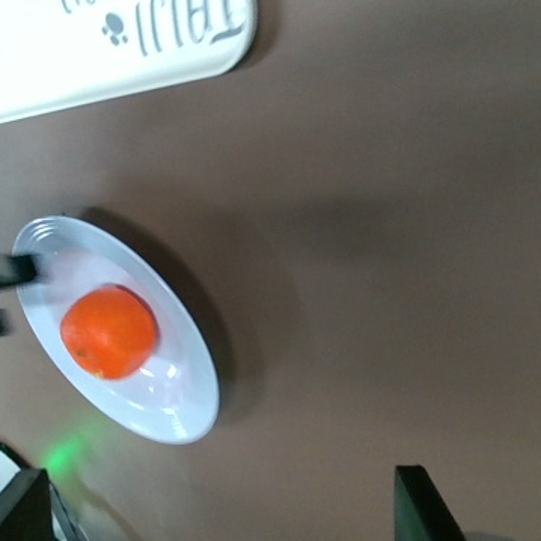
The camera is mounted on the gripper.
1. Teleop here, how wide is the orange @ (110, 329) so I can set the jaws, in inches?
2.8 inches
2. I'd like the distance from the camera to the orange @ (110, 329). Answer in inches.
17.4 inches
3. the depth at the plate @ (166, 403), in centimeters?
51.1 centimeters
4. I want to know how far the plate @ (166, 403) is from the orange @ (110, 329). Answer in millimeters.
105 millimeters
